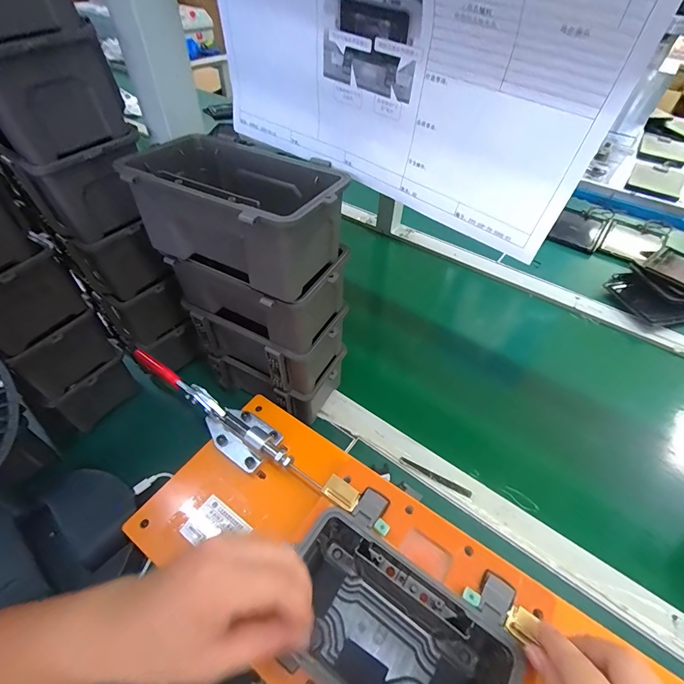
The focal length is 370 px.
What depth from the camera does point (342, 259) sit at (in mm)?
357

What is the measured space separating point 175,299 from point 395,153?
1.005 feet

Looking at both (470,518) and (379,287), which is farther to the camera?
(379,287)

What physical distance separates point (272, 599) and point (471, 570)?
17.3cm

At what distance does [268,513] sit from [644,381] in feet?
4.387

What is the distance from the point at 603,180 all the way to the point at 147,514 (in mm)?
1235

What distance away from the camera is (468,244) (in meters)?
0.820

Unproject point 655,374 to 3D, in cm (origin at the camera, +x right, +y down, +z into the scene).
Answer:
(98.4, 10.3, 116.5)

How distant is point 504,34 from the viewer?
19.6 centimetres

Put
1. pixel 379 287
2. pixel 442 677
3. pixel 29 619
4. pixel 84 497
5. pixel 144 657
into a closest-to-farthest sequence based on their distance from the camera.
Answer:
pixel 144 657 → pixel 29 619 → pixel 442 677 → pixel 84 497 → pixel 379 287

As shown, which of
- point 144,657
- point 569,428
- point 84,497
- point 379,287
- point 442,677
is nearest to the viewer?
point 144,657

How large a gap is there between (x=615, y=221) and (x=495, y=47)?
868mm

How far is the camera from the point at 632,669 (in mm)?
205

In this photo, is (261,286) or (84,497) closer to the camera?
(261,286)

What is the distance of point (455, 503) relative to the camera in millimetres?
431

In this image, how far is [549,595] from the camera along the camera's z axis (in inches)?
11.35

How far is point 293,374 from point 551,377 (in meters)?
1.298

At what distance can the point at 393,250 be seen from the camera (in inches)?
33.71

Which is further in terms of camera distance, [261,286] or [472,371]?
[472,371]

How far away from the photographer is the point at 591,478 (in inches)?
49.60

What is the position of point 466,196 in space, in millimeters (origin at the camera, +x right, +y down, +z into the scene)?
(88, -102, 260)

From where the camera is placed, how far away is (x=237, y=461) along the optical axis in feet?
1.214

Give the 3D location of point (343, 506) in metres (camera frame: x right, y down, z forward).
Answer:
(0.002, 0.142, 0.322)
